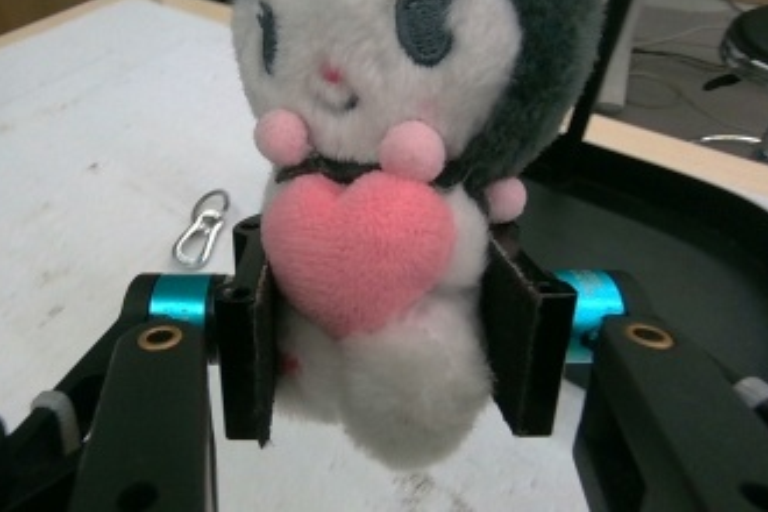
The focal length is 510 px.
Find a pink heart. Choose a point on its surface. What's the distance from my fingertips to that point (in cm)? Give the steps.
Where the fingertips would meet: at (358, 261), depth ≈ 11.2 cm
Pink heart: at (373, 187), depth ≈ 7.8 cm
Forward = object depth − fingertip depth = 7.8 − 11.2 = -3.4 cm
Right of the fingertips ≈ 0.0 cm
Down from the fingertips ≈ -1.3 cm
Straight-line distance = √(forward² + right² + down²) = √((-3.4)² + 0.0² + (-1.3)²) = 3.6 cm
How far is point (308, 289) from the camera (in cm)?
8.0
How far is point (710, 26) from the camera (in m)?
1.84
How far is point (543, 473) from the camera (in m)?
0.22
